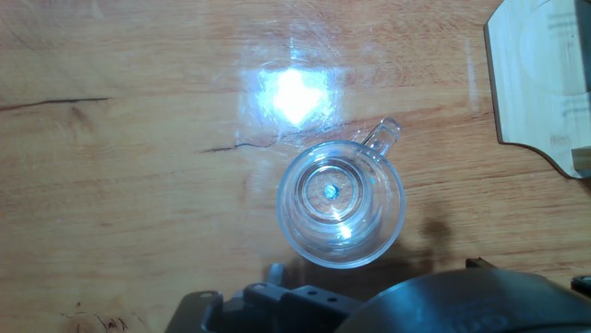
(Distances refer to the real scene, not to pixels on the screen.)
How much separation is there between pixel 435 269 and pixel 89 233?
0.354 metres

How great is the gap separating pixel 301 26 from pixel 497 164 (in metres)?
0.241

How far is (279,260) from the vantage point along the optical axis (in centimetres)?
42.7

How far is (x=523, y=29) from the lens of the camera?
0.412 m

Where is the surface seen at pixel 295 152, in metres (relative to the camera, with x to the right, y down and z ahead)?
(-0.006, -0.017, 0.425)

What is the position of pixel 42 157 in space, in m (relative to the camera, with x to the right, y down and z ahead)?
(-0.263, -0.011, 0.426)

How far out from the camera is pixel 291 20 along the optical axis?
16.56 inches

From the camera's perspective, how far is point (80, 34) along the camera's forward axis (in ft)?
1.388

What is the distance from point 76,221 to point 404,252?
336mm

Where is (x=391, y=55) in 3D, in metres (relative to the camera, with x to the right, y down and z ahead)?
(0.090, -0.113, 0.421)

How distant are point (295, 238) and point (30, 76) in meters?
0.327

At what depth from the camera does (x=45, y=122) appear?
0.425 meters

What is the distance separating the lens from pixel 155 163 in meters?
0.425

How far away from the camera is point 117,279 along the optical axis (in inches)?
16.84

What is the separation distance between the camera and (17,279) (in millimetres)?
427

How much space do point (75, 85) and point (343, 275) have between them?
1.092ft

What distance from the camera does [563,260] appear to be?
1.393ft

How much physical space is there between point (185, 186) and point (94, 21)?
189mm
